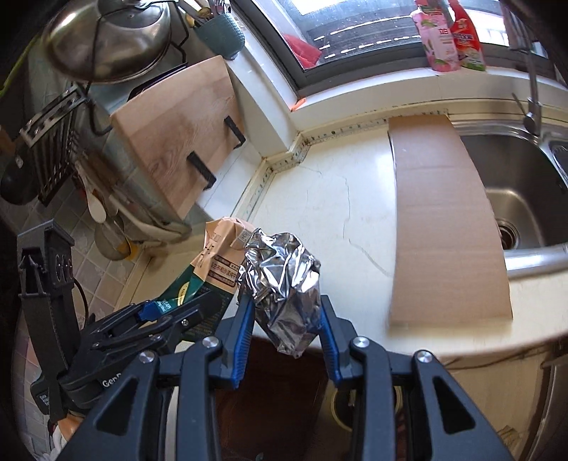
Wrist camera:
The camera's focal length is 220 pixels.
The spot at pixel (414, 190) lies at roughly 30.5cm from the camera.
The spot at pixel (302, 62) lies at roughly 53.1cm from the camera.
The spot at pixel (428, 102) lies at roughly 38.0cm from the camera.
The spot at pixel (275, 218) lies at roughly 46.3cm from the camera.
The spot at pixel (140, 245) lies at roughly 54.4cm from the camera.
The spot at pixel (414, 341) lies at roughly 19.7cm from the camera.
